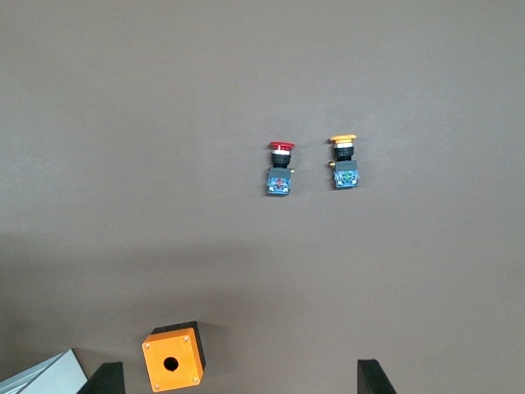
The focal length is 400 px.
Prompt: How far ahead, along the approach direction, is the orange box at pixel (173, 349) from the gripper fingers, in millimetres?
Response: 392 mm

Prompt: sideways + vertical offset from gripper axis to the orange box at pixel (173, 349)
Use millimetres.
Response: 121 mm left, 169 mm down

